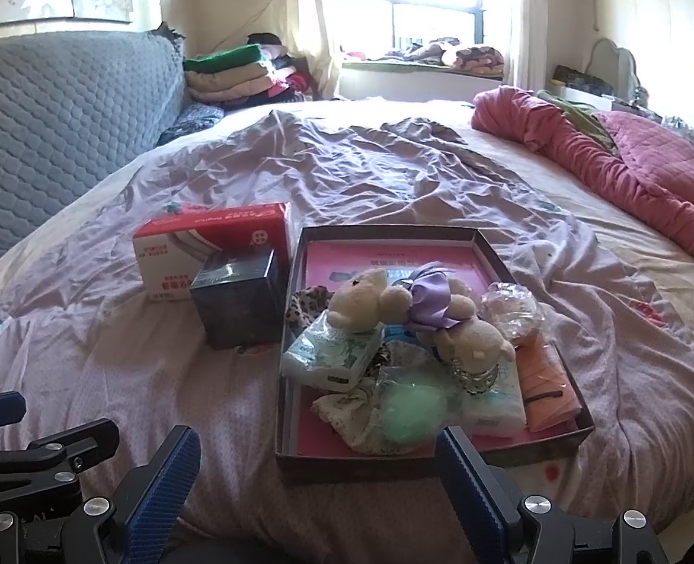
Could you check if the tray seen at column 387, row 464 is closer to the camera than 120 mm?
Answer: No
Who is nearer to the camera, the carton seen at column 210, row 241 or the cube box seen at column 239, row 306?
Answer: The cube box
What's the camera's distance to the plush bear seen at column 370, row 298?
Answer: 240 mm
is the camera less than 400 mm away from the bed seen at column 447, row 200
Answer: No
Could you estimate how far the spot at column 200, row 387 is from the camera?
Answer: 282 mm
